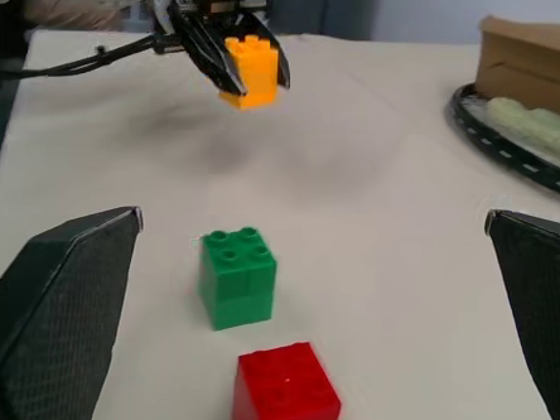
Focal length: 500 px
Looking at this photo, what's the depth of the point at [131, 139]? Around 411 millimetres
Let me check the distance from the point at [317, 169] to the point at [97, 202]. Around 172 millimetres
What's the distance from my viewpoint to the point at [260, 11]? Around 372 millimetres
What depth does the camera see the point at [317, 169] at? Around 406 millimetres
